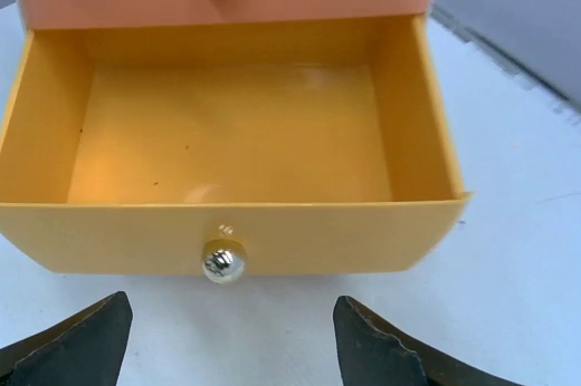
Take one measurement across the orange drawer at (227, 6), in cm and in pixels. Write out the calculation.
Real span ≈ 21.1 cm
Endpoints: (21, 6), (428, 6)
Apparent span = 428 - 21 = 407 px
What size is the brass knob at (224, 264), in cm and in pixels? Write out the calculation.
Real span ≈ 2.2 cm
Endpoints: (224, 240), (224, 283)
Apparent span = 283 - 240 = 43 px
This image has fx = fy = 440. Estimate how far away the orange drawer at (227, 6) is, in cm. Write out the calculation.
Distance = focal length · real span / apparent span = 440 · 21.1 / 407 = 22.8 cm
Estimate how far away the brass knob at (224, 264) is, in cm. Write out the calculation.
Distance = focal length · real span / apparent span = 440 · 2.2 / 43 = 22.5 cm
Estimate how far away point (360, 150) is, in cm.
28.6
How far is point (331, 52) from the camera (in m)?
0.301
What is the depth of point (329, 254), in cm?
22.5
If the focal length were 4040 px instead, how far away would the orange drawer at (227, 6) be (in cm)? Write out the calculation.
Distance = focal length · real span / apparent span = 4040 · 21.1 / 407 = 209.4 cm
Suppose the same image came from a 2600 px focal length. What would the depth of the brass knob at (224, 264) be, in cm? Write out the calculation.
Distance = focal length · real span / apparent span = 2600 · 2.2 / 43 = 133.0 cm
